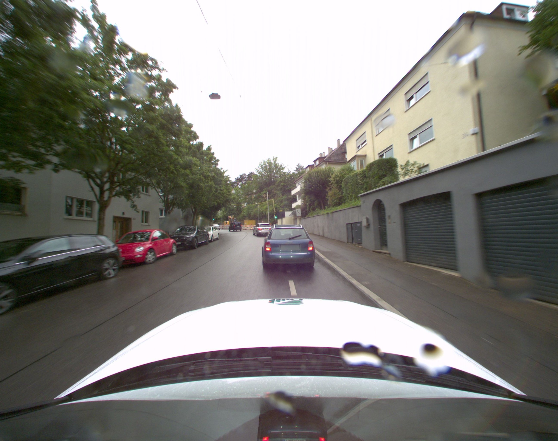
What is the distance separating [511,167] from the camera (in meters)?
3.78

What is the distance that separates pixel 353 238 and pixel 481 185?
7667 mm

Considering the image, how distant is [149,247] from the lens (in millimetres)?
8854

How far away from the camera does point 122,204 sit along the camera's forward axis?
1660 centimetres

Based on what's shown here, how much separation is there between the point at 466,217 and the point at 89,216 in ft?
64.0

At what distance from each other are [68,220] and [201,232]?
24.0 ft

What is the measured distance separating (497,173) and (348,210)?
27.5ft

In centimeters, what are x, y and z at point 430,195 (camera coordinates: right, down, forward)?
(430, -69, 611)

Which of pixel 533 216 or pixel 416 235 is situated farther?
pixel 416 235

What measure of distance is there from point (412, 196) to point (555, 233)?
3.38 meters

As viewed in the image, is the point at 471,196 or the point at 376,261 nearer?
the point at 471,196

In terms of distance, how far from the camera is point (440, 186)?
17.8 ft

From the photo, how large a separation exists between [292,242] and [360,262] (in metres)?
2.77

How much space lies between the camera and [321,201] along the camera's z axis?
73.4 feet

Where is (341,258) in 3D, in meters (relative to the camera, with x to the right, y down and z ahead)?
(2.26, 1.48, 8.04)

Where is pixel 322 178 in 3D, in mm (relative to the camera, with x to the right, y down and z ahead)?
(3975, -4040, 20816)

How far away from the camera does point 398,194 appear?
726 cm

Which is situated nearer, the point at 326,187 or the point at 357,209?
the point at 357,209

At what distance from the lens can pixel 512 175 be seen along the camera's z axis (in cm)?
377

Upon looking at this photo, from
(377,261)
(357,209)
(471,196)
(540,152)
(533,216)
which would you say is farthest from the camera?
(357,209)

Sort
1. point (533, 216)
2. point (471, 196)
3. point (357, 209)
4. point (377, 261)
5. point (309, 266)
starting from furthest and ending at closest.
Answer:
point (357, 209)
point (377, 261)
point (309, 266)
point (471, 196)
point (533, 216)

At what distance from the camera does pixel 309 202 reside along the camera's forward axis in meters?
26.0

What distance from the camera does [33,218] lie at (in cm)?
1034
